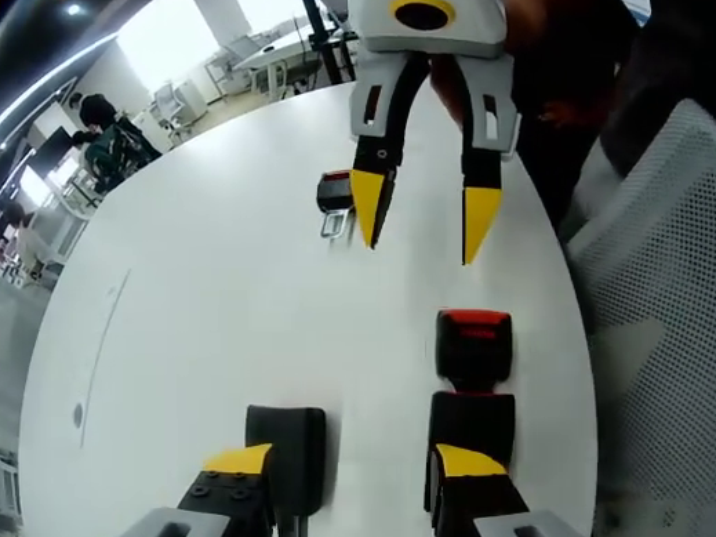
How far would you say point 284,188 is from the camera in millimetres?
347

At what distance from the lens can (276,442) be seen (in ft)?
0.50

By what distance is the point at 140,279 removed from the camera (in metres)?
0.34

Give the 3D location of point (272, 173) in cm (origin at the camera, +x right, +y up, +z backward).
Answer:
(-11.6, 13.4, -37.8)

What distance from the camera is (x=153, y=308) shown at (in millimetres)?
299

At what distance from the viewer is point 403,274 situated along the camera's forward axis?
235 millimetres

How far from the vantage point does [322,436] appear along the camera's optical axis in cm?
16.6

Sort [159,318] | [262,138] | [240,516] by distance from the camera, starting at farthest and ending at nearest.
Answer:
[262,138], [159,318], [240,516]

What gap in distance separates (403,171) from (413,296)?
155 millimetres

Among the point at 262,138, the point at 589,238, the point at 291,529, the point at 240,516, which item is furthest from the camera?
the point at 262,138

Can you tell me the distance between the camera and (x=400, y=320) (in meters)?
0.21

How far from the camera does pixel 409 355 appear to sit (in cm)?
19.6

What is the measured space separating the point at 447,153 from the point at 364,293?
0.20 m

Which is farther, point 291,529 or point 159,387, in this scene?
point 159,387

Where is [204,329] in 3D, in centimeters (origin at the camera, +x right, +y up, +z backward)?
(-15.2, -5.6, -25.7)

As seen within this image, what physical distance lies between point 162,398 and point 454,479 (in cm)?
28.3

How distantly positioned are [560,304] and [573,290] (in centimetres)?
1.9

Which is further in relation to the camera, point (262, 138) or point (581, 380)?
point (262, 138)

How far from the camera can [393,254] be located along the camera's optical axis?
24.8 centimetres

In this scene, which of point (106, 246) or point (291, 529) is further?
point (106, 246)

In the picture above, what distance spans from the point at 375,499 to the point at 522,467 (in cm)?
9.8

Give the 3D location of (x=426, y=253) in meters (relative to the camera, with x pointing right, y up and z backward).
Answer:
(0.058, 0.013, -0.240)

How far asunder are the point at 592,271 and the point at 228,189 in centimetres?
45.1
